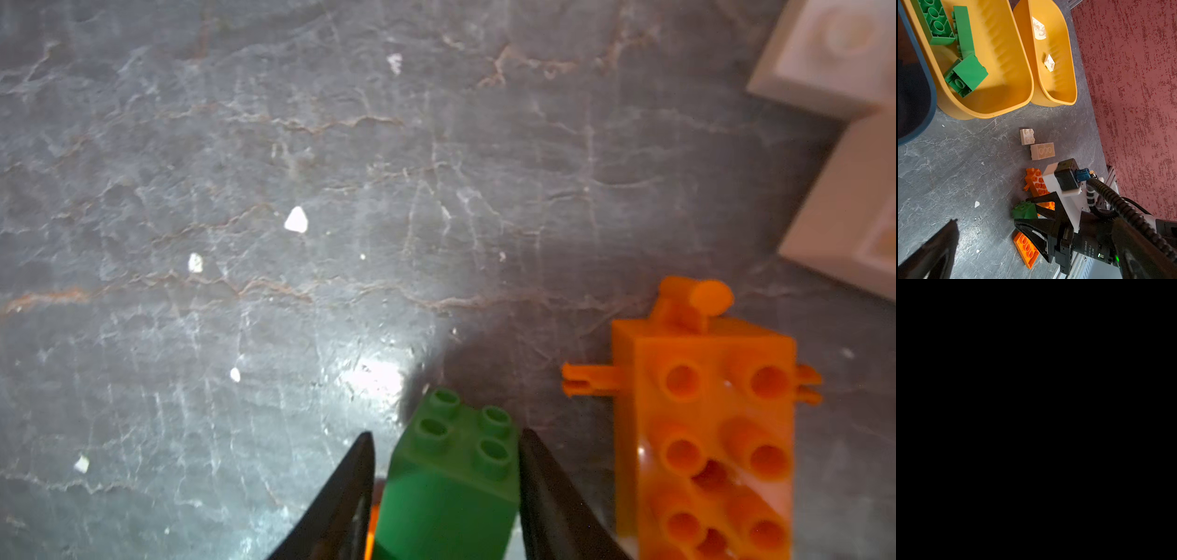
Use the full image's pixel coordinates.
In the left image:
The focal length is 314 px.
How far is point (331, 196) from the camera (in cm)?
10.9
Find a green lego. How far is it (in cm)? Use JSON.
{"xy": [455, 465], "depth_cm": 7.5}
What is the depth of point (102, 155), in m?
0.129
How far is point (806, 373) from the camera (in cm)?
7.9
